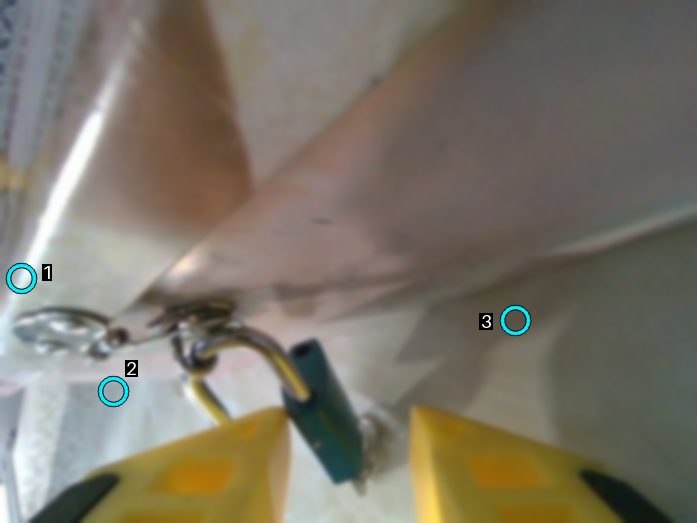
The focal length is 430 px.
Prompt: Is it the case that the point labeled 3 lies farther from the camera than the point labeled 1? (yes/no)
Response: yes

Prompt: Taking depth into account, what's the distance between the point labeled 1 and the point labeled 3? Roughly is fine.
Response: approximately 0.09 metres

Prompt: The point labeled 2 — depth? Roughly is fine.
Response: approximately 0.30 metres

